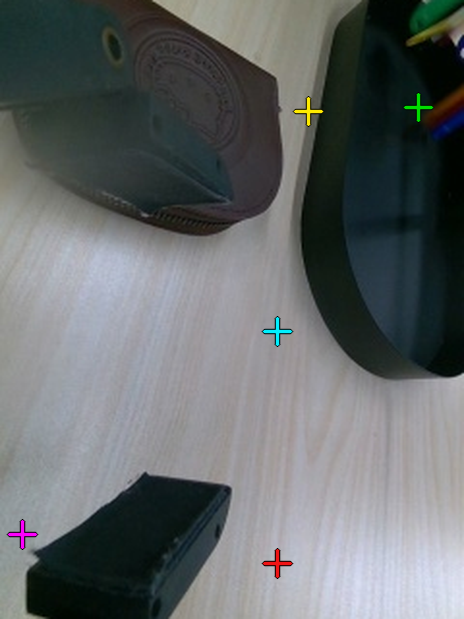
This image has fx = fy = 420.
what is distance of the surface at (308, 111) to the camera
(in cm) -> approximately 25.5 cm
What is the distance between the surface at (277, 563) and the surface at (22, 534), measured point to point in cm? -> approximately 10.9 cm
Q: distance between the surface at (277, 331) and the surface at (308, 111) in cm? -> approximately 14.3 cm
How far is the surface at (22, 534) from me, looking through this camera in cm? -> approximately 12.9 cm
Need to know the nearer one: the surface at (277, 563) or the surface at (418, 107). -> the surface at (277, 563)
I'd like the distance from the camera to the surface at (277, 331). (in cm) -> approximately 20.8 cm
